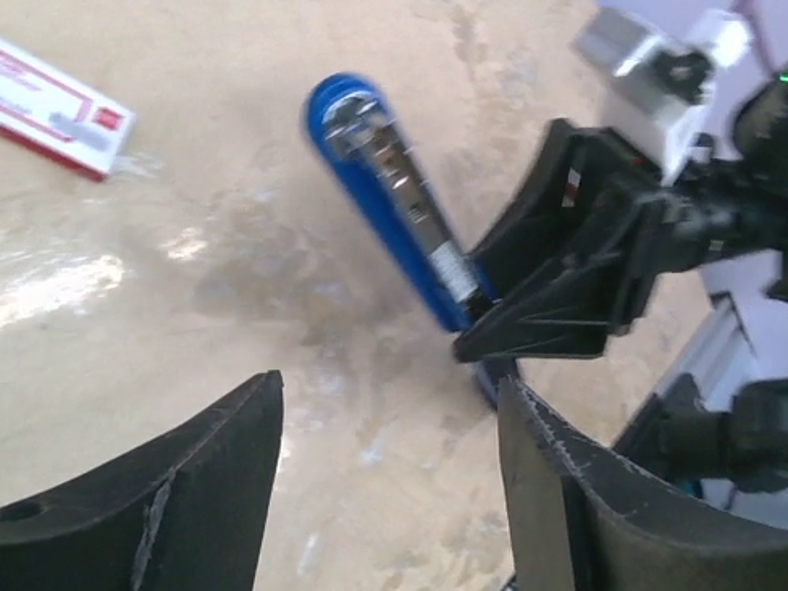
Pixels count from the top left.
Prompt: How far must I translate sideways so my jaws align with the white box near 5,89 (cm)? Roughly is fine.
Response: Left 18 cm

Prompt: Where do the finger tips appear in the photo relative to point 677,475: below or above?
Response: Above

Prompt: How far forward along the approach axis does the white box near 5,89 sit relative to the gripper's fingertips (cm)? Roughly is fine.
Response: 17 cm

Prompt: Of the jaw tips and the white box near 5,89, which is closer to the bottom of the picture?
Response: The jaw tips

